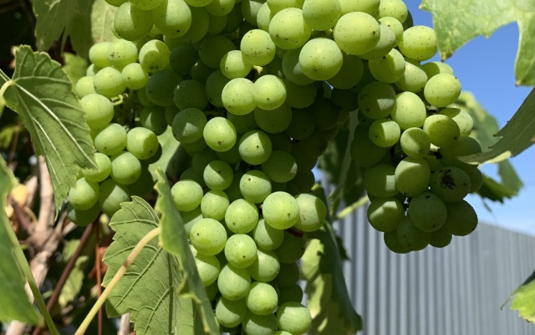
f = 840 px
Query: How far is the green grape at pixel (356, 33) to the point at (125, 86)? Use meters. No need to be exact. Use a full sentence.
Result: The 3D distance between the green grape at pixel (356, 33) and the point at (125, 86) comes to 0.12 meters.
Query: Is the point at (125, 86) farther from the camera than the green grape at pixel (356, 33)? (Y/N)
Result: Y.
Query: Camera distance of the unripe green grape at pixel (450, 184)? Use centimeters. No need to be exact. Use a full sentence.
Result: The unripe green grape at pixel (450, 184) sits 30 centimeters from the camera.
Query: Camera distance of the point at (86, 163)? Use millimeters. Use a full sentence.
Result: The point at (86, 163) appears at a camera distance of 305 millimeters.
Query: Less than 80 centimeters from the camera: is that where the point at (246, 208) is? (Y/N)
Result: Y.
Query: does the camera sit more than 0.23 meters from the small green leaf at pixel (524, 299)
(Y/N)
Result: Y.
